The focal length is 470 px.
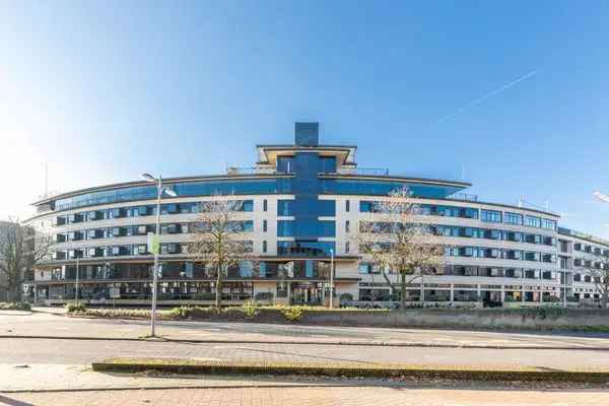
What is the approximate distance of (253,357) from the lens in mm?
15242

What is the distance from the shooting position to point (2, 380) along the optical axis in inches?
416

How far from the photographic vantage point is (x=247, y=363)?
1186 cm

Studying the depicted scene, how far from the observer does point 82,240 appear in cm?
7238

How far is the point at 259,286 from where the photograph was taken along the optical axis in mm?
61094

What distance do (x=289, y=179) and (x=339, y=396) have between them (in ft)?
175

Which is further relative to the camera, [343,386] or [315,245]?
[315,245]

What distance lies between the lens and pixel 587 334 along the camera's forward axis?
31.9 meters

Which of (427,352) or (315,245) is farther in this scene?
(315,245)

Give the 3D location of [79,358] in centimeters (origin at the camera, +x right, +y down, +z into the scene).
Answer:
(-695, 482, 1448)

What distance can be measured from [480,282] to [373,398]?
6370cm

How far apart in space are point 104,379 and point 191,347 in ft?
24.9

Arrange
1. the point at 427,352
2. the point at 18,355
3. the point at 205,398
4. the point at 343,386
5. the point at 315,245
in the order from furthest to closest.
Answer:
the point at 315,245, the point at 427,352, the point at 18,355, the point at 343,386, the point at 205,398

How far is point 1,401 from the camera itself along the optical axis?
28.1ft

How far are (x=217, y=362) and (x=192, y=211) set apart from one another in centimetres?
5361

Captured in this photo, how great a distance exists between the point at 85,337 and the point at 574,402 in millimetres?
18707

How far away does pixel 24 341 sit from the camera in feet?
63.8

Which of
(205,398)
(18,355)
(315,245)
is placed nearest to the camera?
(205,398)

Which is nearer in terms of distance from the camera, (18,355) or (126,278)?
(18,355)

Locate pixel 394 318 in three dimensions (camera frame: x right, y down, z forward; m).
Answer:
(6.71, 8.60, 34.97)

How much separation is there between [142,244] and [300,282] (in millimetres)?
23980

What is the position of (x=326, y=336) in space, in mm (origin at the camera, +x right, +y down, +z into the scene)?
(1102, 6738, 23641)

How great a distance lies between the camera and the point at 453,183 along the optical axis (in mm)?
67312
